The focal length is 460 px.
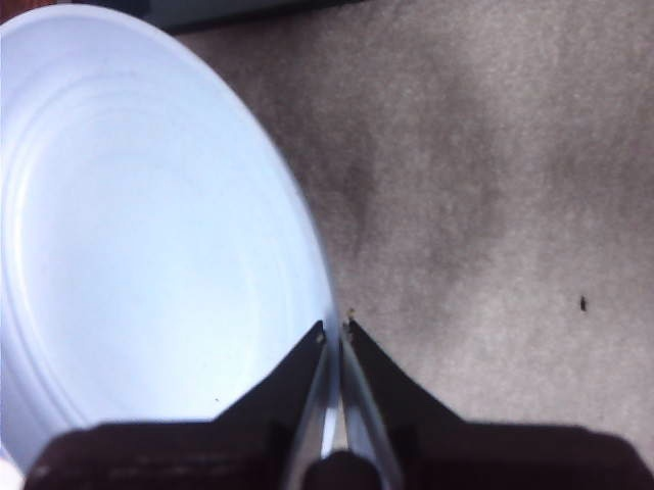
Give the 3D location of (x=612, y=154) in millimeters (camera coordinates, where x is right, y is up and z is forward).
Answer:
(100, 32, 167)

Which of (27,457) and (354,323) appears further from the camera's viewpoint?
(27,457)

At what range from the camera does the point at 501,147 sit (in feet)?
0.60

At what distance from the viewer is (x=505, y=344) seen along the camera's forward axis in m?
0.19

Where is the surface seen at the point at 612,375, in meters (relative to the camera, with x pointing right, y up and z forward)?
(0.102, -0.048, 0.170)

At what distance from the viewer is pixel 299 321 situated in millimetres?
153

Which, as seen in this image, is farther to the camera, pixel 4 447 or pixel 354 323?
pixel 4 447

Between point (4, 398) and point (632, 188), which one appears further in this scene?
point (4, 398)

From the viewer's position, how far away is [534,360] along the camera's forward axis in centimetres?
18.2

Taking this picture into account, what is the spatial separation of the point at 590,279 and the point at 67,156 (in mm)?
203

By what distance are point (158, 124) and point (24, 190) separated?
0.08 metres

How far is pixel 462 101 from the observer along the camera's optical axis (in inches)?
7.50

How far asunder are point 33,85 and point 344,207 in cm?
13.0

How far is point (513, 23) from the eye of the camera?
0.18 meters

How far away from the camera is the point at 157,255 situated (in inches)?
6.98

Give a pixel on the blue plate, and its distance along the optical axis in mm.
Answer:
(134,234), 179 mm

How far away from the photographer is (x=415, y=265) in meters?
0.20

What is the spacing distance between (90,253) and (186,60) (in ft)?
0.31
